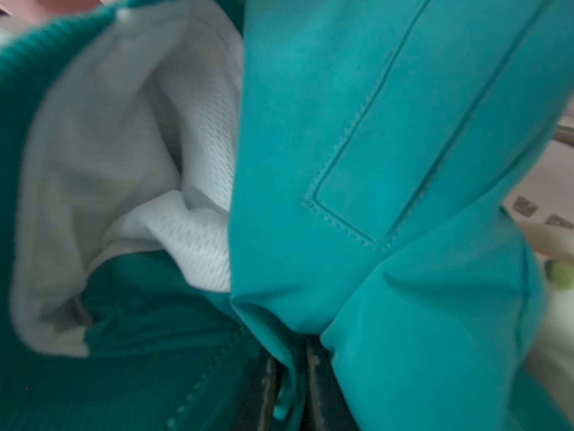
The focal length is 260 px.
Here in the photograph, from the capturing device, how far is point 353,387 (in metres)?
0.07

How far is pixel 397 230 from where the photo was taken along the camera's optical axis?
2.70 inches

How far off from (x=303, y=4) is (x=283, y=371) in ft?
0.32

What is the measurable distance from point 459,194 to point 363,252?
2.8 cm

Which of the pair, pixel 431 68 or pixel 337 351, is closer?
pixel 431 68

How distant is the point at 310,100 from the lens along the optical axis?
6.7cm

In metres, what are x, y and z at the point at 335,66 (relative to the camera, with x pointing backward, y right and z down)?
(-0.065, 0.012, -0.036)

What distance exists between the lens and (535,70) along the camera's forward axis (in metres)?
0.06

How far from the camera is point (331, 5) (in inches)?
2.55

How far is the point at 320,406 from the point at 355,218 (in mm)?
45

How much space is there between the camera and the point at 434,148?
6.2cm

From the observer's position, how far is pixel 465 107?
0.06 metres

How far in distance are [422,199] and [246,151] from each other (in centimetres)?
4.9

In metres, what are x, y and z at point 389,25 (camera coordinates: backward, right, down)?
(-0.062, 0.025, -0.043)

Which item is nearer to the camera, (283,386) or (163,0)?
(163,0)

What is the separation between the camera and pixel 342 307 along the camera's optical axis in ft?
0.26

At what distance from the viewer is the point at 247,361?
0.10m

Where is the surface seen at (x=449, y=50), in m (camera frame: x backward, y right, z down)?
(-0.058, 0.038, -0.036)

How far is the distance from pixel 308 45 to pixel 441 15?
32 millimetres

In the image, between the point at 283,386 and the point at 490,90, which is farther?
the point at 283,386

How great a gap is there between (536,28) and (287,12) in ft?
0.19
